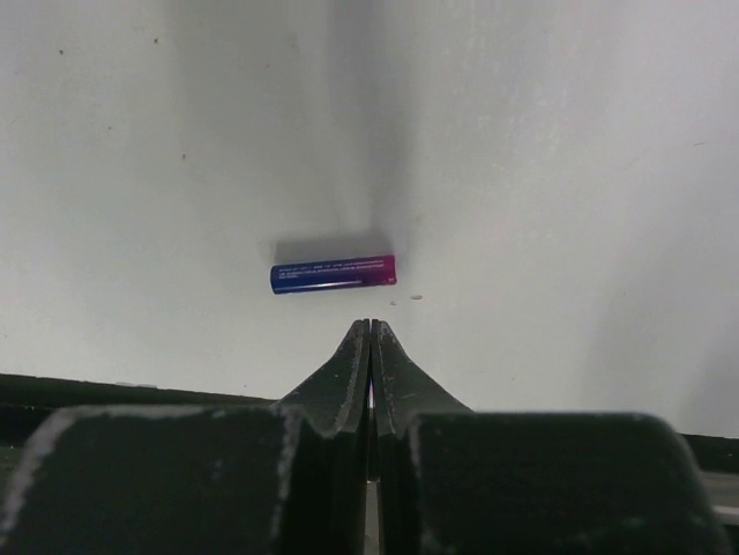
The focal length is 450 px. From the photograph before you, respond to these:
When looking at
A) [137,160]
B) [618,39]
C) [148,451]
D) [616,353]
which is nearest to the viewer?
[148,451]

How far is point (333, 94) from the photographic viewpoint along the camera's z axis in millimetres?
134

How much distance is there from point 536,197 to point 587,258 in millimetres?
29

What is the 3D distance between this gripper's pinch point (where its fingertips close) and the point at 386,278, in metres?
0.019

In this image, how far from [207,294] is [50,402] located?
0.359 ft

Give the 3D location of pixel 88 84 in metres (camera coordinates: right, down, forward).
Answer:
(-0.088, -0.060, 0.137)

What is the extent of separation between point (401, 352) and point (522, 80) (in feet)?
0.278

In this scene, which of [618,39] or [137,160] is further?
[137,160]

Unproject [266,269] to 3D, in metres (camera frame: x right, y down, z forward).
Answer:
(-0.039, -0.004, 0.163)

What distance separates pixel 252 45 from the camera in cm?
12.9

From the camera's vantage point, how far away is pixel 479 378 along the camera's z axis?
180 mm

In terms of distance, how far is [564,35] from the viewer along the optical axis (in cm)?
12.3

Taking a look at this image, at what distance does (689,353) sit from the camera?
6.61 inches

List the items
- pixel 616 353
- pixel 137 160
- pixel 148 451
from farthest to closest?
pixel 616 353 > pixel 137 160 > pixel 148 451

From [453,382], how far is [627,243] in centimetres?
8.2

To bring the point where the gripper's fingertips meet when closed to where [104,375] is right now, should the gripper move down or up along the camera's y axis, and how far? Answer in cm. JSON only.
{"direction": "down", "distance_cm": 2.4}

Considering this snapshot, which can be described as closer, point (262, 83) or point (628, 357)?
point (262, 83)

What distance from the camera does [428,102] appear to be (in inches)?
5.24

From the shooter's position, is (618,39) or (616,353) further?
(616,353)

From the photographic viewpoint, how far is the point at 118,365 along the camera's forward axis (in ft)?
0.620

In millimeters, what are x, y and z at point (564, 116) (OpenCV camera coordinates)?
(56, -48, 132)

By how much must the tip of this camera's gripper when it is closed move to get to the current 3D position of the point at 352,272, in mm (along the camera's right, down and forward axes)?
(-6, -20, 4)

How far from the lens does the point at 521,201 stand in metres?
0.145

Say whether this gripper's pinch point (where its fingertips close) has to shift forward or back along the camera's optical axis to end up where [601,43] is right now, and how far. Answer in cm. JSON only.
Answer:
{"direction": "back", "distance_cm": 2.7}

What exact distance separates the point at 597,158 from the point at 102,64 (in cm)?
15.2

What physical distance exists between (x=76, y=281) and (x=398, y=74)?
14.1 cm

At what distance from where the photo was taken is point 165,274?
0.167 meters
